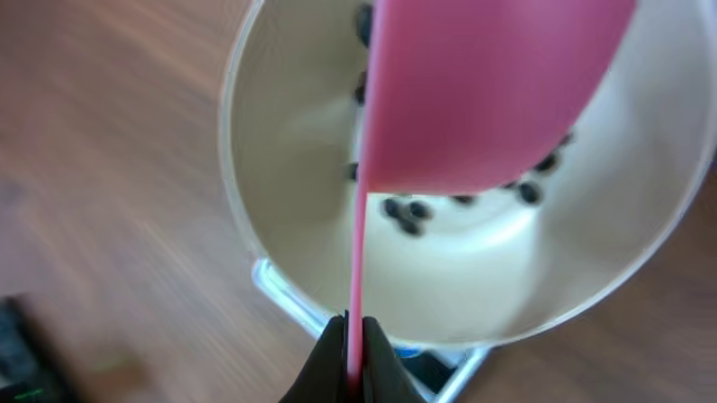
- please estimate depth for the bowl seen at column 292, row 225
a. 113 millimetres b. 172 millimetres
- b
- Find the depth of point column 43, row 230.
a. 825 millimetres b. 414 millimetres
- b
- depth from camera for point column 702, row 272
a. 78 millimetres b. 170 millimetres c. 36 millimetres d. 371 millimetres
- b
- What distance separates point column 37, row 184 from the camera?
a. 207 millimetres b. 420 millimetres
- b
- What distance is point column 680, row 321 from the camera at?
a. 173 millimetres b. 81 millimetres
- a
